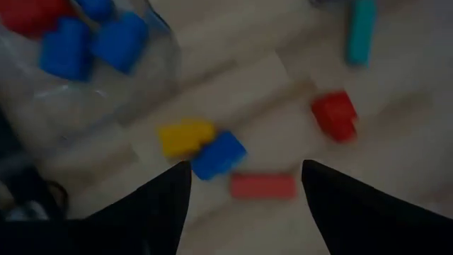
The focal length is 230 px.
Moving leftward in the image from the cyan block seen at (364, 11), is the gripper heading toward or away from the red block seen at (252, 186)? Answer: toward
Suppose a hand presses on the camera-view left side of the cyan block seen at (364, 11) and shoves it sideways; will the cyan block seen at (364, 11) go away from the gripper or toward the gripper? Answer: away from the gripper
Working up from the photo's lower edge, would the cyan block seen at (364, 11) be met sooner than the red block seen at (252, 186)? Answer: no
